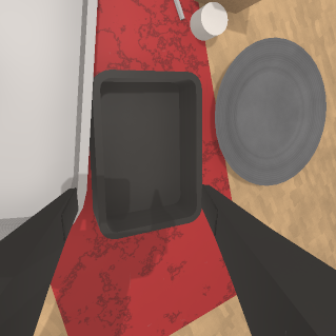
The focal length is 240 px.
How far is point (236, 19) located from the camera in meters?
0.311

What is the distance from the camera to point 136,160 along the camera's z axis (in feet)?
0.956

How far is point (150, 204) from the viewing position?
1.027 feet

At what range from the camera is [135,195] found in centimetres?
30.1

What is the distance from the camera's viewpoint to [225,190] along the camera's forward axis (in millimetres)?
363

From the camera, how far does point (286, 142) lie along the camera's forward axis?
0.390 metres

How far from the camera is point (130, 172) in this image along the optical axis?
29.1 cm

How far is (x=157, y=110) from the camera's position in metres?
0.288

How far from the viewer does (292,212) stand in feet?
1.436

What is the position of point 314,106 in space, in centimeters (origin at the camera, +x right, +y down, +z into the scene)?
(22.5, -9.9, 38.8)

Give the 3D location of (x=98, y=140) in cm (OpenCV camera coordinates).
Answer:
(-6.7, -2.8, 22.8)
